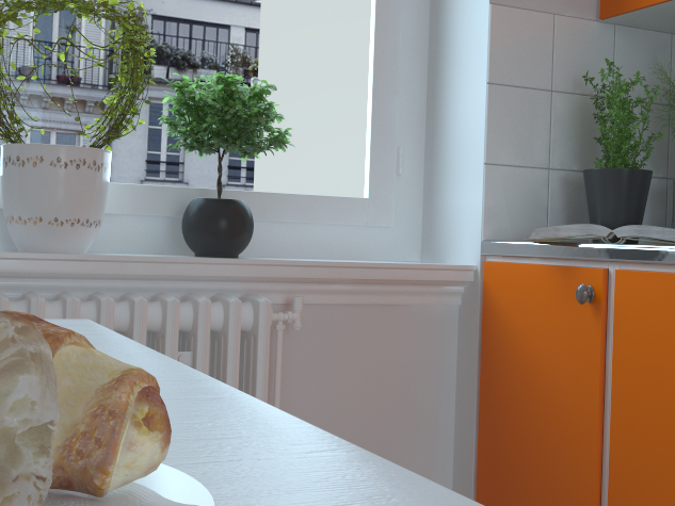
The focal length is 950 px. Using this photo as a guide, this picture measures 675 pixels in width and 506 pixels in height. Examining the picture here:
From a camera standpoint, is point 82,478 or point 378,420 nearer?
point 82,478

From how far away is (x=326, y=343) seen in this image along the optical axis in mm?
2115

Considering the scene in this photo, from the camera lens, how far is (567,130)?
7.49 ft

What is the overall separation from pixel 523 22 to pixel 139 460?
6.90 feet

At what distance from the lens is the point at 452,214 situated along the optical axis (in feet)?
7.54

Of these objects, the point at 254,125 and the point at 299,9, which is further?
the point at 299,9

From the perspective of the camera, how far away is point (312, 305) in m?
2.10

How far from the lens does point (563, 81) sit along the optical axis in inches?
89.6

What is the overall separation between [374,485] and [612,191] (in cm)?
190

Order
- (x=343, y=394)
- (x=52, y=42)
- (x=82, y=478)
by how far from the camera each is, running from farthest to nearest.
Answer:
(x=343, y=394)
(x=52, y=42)
(x=82, y=478)

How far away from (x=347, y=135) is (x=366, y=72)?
0.55ft

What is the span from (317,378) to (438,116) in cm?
74

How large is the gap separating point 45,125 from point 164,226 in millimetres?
343

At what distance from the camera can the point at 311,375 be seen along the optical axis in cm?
210

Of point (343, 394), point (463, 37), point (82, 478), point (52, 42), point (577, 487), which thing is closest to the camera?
point (82, 478)

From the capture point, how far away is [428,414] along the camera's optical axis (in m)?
2.24

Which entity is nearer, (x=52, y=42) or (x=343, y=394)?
(x=52, y=42)

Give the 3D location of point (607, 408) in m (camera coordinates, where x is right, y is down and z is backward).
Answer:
(0.51, 0.30, -1.82)

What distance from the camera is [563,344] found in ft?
6.30

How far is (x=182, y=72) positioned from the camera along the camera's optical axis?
2.13m

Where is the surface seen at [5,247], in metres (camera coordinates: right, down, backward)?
(-0.70, -0.01, -1.98)

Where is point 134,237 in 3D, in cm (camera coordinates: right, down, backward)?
(-45, -4, -210)

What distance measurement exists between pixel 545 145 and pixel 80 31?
3.61ft
